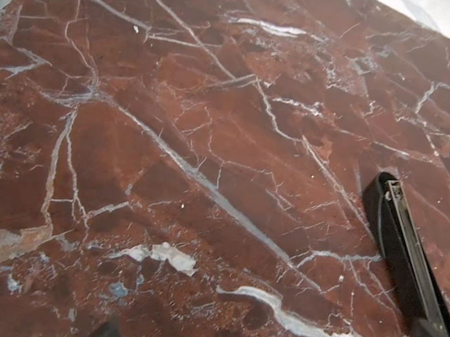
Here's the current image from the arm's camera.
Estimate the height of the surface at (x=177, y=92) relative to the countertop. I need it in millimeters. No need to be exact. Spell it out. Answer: zero millimetres
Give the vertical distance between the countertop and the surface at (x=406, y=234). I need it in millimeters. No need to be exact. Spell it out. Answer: twenty-seven millimetres
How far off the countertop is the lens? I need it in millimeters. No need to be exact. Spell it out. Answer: two hundred twenty millimetres
